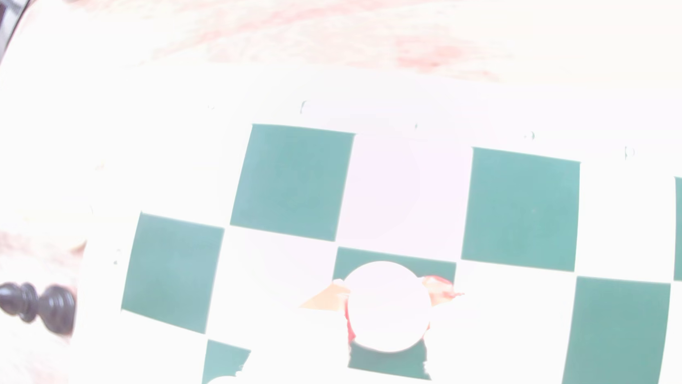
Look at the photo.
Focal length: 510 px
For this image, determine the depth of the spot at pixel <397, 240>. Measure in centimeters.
Roughly 15.4 centimeters.

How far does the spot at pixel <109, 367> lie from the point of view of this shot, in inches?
Somewhere near 6.2 inches.

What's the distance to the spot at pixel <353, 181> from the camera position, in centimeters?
It's about 16.2 centimeters away.

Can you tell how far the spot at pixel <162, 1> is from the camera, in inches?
Its depth is about 8.1 inches.

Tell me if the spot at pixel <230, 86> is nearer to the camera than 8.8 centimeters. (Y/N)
N

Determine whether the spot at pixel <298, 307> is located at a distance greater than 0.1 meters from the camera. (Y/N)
Y

